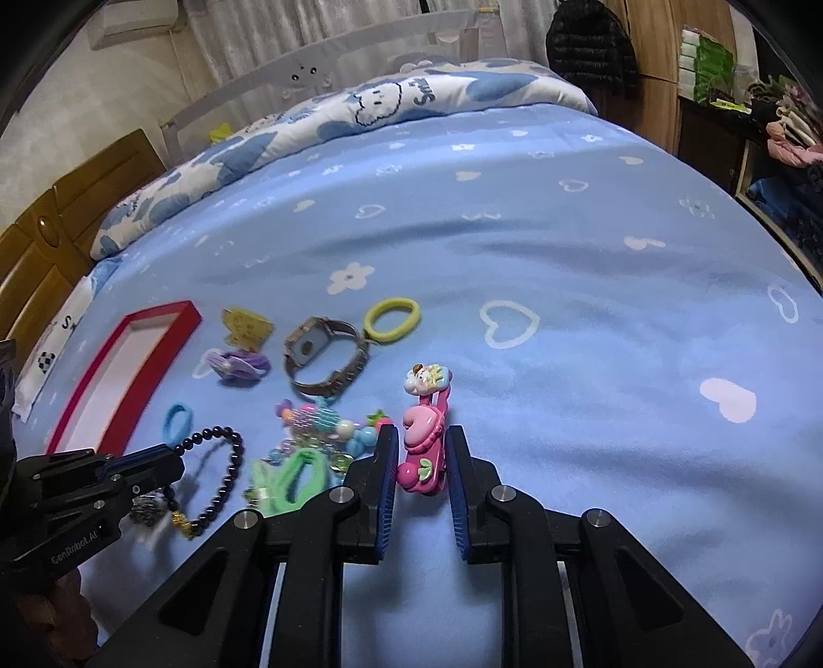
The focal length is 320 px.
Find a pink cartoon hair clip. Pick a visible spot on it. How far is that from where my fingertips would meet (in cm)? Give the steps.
Where the fingertips would meet: pixel (419, 439), depth ≈ 12.9 cm
Pink cartoon hair clip: pixel (421, 474), depth ≈ 11.0 cm
Forward = object depth − fingertip depth = 11.0 − 12.9 = -1.9 cm
Right of the fingertips ≈ 0.0 cm
Down from the fingertips ≈ 0.8 cm
Straight-line distance = √(forward² + right² + down²) = √((-1.9)² + 0.0² + 0.8²) = 2.1 cm
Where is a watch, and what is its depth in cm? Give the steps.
Location: (304, 344)
Edges: (292, 383), (356, 328)
Span in pixels = √((356 − 292)² + (383 − 328)²) = 84 px
True span ≈ 5.8 cm
Depth = focal length × true span / span in pixels = 320 × 5.8 / 84 = 22.1 cm
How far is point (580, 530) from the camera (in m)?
0.06
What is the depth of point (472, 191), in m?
0.33
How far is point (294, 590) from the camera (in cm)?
4.4
